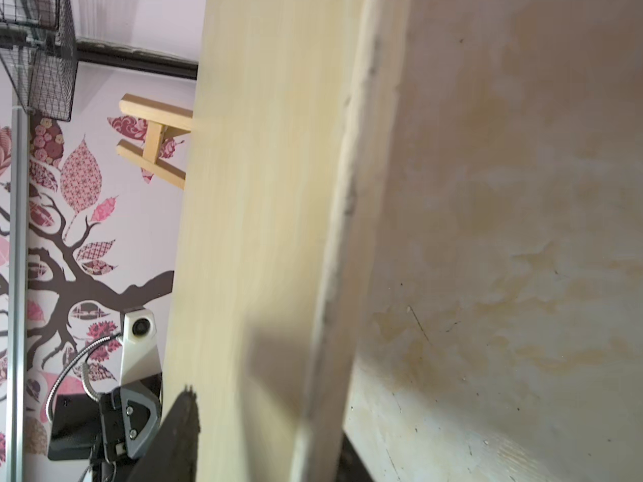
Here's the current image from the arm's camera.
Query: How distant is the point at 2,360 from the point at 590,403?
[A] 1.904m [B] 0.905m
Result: [B]
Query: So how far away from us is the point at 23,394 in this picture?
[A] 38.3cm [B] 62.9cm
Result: [B]
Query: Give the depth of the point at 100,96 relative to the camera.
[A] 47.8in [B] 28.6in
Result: [B]
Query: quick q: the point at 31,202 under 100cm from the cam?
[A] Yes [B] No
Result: [A]
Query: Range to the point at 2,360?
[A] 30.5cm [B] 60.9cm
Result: [B]
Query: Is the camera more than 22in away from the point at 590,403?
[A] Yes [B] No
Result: [B]
